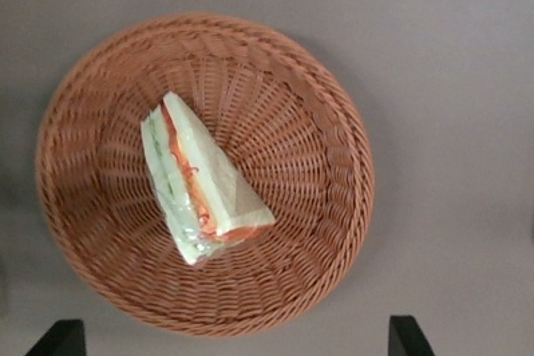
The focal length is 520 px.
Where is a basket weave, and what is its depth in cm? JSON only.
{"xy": [272, 106], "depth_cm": 46.7}
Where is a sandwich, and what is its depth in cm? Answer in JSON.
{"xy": [213, 212], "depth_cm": 38.7}
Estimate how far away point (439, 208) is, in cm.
50.7
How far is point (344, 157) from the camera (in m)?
0.451
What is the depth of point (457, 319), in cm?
53.7
